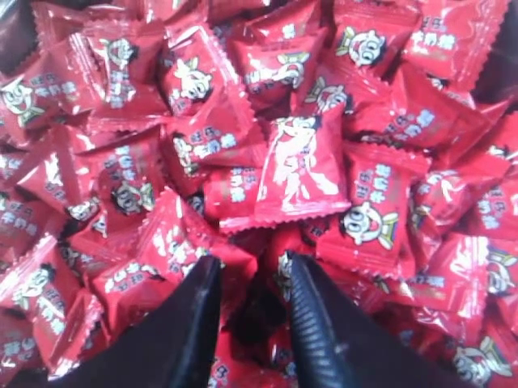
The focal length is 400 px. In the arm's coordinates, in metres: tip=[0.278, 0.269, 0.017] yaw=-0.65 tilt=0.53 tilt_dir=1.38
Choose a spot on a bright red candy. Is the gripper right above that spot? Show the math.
Bright red candy: at (450, 46)
Spot straight below the gripper: (268, 274)
Error right in the image: about 0.059 m
Error up in the image: about 0.075 m
Image right, in the arm's axes = (cos(yaw), sin(yaw)) = (cos(-0.65), sin(-0.65)) = (0.796, -0.605)
Image up, in the arm's axes = (-sin(yaw), cos(yaw)) = (0.605, 0.796)
Move = error right * image right + error up * image up = 0.059 * (0.796, -0.605) + 0.075 * (0.605, 0.796) = (0.092, 0.024) m
Target = tip + move = (0.278, 0.269) + (0.092, 0.024) = (0.370, 0.293) m
Length of the move = sqrt(0.092^2 + 0.024^2) = 0.095 m
Lined up (within 0.02 m)? 0.095 >= 0.02, so no
